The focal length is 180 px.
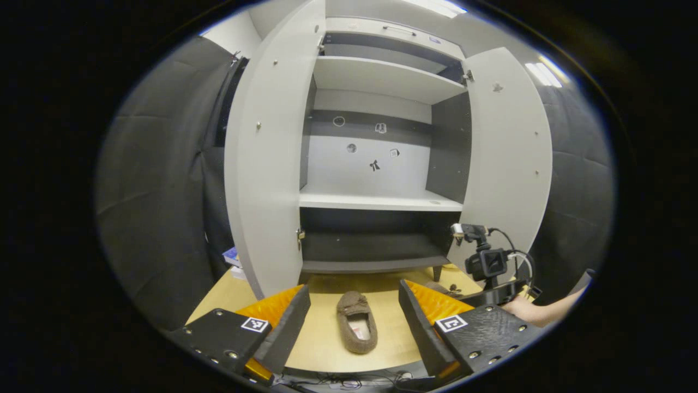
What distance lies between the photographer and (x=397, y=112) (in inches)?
23.33

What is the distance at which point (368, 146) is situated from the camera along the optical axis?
62.1cm

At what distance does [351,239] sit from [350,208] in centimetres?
24.7

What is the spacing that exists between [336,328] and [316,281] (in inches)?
8.25

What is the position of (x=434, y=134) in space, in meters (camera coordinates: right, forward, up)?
(0.352, 0.611, 0.296)

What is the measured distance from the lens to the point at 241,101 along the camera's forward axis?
0.10 m

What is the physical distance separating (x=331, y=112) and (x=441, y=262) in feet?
2.31

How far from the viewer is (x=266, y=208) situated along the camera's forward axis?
199mm

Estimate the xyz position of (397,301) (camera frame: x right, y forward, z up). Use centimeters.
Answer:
(14.5, 42.2, -35.1)

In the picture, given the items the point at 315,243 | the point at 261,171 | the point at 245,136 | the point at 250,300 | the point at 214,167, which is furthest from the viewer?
the point at 214,167

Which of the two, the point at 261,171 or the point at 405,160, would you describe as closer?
the point at 261,171

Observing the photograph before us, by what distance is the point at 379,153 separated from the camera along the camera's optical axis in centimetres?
63.2

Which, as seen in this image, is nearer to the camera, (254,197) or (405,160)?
(254,197)

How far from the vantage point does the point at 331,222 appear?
0.68m

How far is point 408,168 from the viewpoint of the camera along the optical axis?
654 mm

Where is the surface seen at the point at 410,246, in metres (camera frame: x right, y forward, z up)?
(0.215, 0.560, -0.192)

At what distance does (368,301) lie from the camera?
1.395ft

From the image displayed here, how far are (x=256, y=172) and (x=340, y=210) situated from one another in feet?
1.71

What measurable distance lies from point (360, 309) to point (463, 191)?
1.577 feet

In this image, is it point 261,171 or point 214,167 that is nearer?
point 261,171

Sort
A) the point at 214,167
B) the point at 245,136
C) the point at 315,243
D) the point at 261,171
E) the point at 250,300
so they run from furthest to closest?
the point at 214,167
the point at 315,243
the point at 250,300
the point at 261,171
the point at 245,136

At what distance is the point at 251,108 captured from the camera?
0.12 meters

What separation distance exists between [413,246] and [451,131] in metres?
0.49
